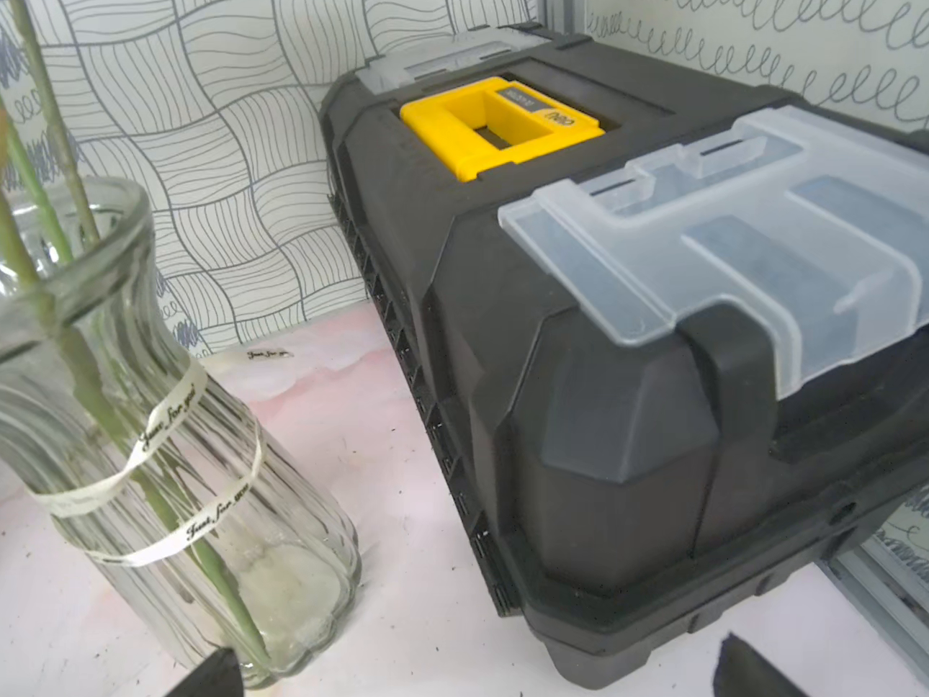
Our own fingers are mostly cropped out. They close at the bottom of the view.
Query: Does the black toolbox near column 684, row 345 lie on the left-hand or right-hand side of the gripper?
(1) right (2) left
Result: (1)
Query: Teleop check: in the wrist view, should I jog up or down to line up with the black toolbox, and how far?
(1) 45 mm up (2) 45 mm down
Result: (1)
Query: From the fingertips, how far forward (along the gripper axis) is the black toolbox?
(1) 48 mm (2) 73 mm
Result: (1)
